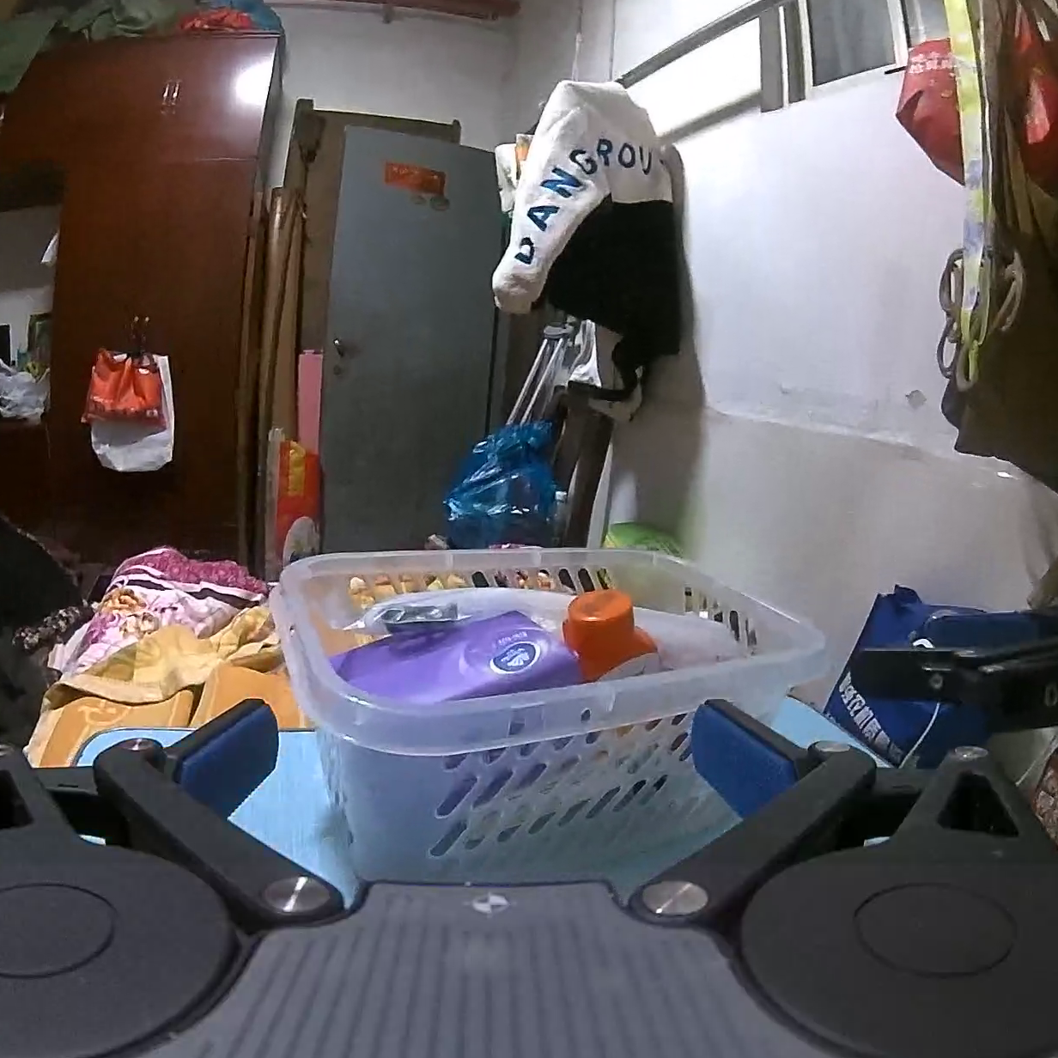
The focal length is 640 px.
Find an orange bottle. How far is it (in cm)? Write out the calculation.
Position in the image: (605, 638)
Endpoints: (566, 643), (639, 628)
Size in the image = sqrt((639 - 566)^2 + (643 - 628)^2) = 75 px
True size: about 3.8 cm
Distance from the camera = focal length * true size / size in the image = 640 * 3.8 / 75 = 32.4 cm
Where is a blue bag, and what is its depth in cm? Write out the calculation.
Position in the image: (500, 498)
Endpoints: (453, 488), (555, 482)
Size in the image = sqrt((555 - 453)^2 + (488 - 482)^2) = 102 px
True size: about 28.1 cm
Distance from the camera = focal length * true size / size in the image = 640 * 28.1 / 102 = 176.3 cm
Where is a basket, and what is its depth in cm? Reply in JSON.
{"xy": [538, 785], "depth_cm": 27.2}
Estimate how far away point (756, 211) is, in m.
1.10
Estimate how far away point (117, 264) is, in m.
1.88
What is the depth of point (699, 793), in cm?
33.4
